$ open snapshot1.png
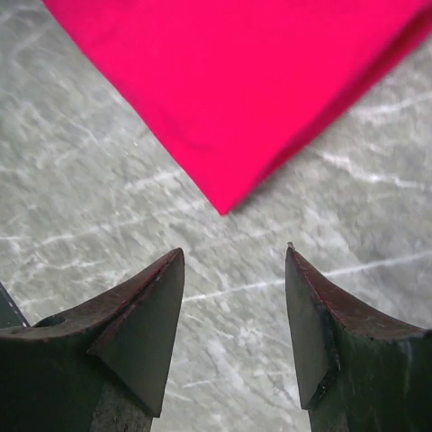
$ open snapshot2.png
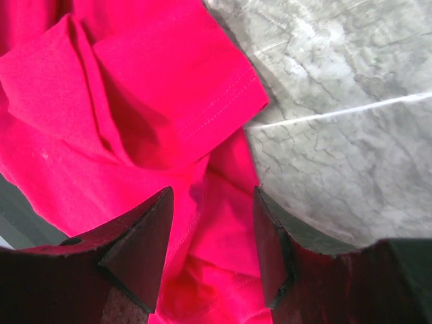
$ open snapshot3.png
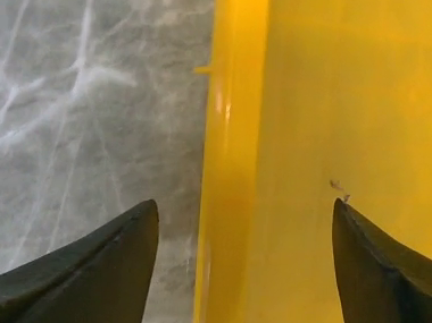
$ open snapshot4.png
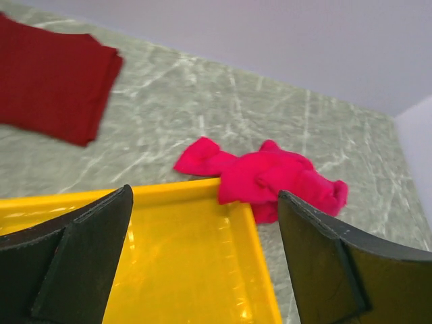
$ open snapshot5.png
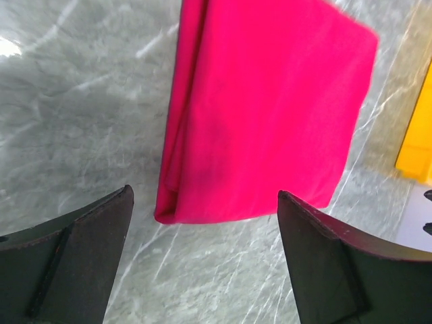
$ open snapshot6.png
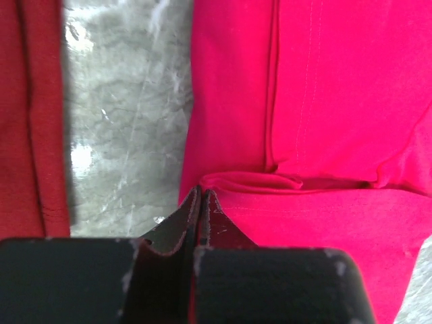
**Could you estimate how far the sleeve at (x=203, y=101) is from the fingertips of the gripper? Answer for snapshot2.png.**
5.2 cm

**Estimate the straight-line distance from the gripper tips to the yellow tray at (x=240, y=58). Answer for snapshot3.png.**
5.2 cm

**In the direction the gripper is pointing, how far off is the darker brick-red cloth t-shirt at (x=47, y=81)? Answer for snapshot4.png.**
30.2 cm

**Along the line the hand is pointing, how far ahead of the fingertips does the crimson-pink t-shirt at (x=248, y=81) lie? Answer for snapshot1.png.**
14.2 cm

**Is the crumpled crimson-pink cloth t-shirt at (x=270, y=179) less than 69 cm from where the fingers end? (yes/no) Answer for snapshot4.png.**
yes

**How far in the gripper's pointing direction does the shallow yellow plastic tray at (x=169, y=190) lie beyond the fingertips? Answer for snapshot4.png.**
13.8 cm

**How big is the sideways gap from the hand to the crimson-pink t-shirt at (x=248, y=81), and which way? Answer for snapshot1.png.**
right: 0.6 cm

